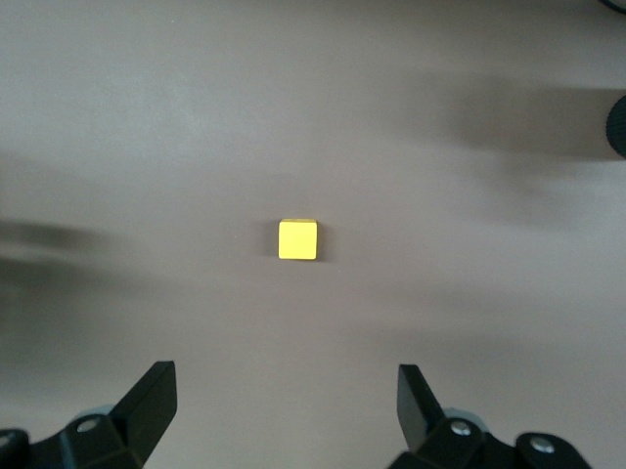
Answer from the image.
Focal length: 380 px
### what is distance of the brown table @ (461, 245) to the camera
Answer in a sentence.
It's roughly 539 mm from the lens.

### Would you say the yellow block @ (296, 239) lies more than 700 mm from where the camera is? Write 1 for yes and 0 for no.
0

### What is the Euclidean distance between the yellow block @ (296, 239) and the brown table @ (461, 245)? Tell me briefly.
Roughly 236 mm.

